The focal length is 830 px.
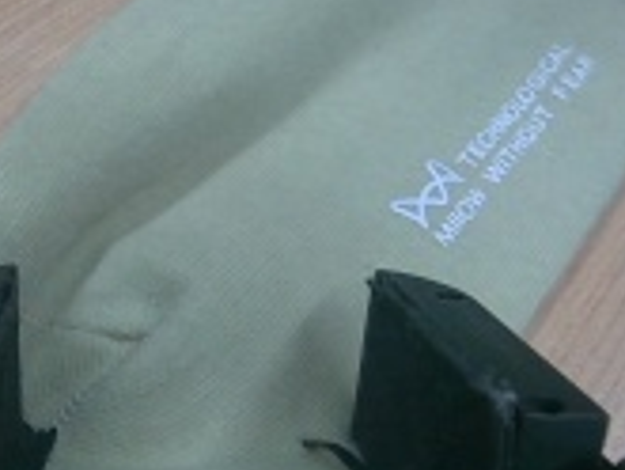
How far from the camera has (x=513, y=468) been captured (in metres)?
0.072

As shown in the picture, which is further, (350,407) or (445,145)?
(445,145)

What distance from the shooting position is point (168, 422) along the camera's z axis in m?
0.091

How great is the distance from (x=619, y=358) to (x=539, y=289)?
19 mm

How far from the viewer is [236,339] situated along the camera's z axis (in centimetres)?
9.7

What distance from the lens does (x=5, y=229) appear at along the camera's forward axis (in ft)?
0.315

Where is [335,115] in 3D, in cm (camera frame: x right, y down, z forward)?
(0.2, -1.7, 12.2)

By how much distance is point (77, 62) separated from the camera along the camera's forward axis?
0.125 metres

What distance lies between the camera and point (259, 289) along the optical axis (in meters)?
0.101

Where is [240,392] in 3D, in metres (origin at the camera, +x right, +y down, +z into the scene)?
(-0.008, 0.018, 0.095)

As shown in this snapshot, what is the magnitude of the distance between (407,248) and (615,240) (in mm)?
44

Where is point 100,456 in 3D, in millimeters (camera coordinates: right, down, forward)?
(-23, 25, 88)

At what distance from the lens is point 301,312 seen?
10.2 centimetres

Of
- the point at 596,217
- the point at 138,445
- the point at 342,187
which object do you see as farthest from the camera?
the point at 596,217

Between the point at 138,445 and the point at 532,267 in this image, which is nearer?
the point at 138,445

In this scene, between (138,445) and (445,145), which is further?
(445,145)

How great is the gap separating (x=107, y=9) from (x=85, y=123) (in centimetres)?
4.6

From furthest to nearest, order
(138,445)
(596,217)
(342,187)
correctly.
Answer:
(596,217) → (342,187) → (138,445)

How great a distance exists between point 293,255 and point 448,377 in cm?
3.1

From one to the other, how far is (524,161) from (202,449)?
6.2 centimetres

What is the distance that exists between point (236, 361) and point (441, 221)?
0.113ft

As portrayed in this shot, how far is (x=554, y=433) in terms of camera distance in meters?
0.072

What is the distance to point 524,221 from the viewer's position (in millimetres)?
119
